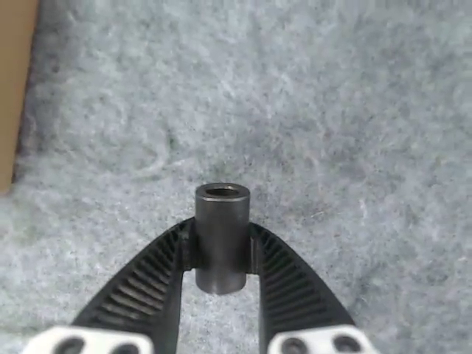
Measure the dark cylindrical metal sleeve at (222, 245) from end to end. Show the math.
Actual size ~ 3.9 cm
Edges: (222, 183), (222, 293)
Apparent size = 293 - 183 = 110 px
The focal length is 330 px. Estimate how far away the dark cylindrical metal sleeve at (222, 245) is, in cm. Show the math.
Distance from the camera = focal length * actual size / apparent size = 330 * 3.9 / 110 = 11.7 cm
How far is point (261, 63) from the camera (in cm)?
12.4
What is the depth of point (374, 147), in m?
0.130
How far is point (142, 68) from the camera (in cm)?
12.4
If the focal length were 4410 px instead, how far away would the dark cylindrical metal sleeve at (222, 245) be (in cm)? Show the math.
Distance from the camera = focal length * actual size / apparent size = 4410 * 3.9 / 110 = 156.4 cm
